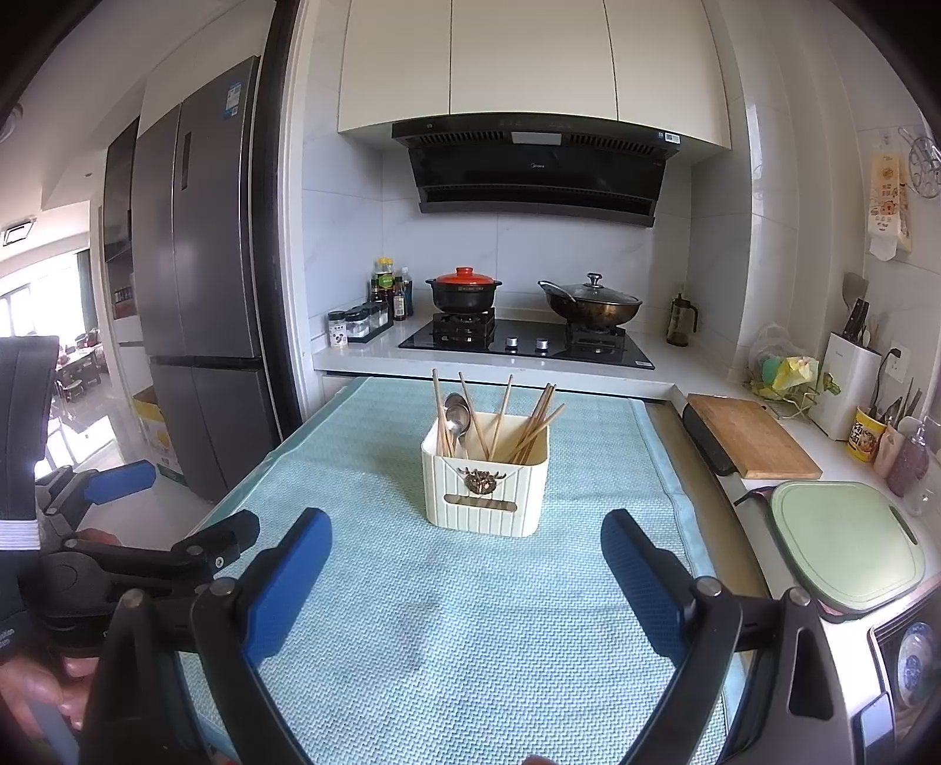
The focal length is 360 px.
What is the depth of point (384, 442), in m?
0.708
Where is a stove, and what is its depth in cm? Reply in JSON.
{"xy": [524, 341], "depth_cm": 112.6}
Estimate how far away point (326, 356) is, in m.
1.034
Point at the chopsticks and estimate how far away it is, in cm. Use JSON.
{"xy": [530, 421], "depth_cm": 53.9}
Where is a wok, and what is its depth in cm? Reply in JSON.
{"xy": [591, 303], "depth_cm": 98.1}
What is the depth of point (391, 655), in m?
0.317
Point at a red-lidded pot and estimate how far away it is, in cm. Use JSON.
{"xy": [465, 291], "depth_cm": 110.9}
